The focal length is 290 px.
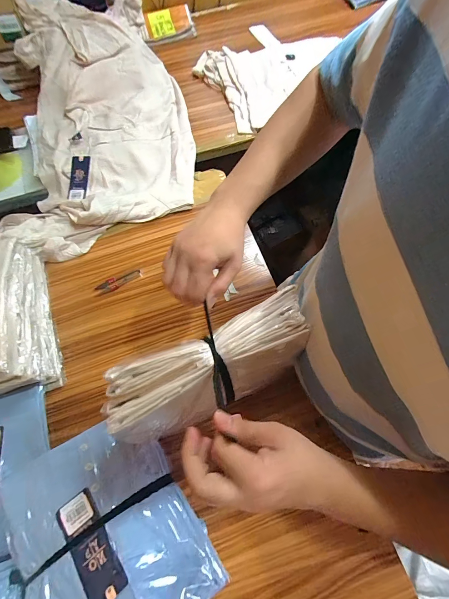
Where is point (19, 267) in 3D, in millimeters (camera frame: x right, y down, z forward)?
(-367, -57, 513)

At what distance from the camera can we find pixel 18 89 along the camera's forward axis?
2.653ft

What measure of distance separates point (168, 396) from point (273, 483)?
0.139m

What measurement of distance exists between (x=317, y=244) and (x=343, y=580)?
0.955 metres

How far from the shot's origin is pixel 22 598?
0.354 m

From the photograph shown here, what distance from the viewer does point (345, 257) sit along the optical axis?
27.6cm

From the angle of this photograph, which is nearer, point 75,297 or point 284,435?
point 284,435

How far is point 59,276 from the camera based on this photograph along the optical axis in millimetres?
615

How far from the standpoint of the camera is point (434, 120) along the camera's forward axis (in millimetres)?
185

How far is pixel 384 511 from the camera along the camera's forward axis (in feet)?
0.887

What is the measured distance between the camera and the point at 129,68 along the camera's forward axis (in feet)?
2.419

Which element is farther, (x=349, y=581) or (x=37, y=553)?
(x=349, y=581)

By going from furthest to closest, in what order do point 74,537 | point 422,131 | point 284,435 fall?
point 74,537 > point 284,435 > point 422,131

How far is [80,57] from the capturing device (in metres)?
0.697

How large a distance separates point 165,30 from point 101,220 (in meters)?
0.748

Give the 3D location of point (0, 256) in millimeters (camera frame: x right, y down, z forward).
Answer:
(-380, -74, 486)

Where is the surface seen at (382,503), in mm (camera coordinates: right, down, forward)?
(150, 194, 273)

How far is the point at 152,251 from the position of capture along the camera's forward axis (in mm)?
633

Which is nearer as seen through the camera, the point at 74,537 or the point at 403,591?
the point at 74,537

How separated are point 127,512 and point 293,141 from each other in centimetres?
52.4

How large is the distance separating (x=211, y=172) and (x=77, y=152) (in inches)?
12.71

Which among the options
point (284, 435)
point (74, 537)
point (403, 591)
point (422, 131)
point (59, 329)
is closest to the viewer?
point (422, 131)

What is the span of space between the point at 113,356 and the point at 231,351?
12.10 inches
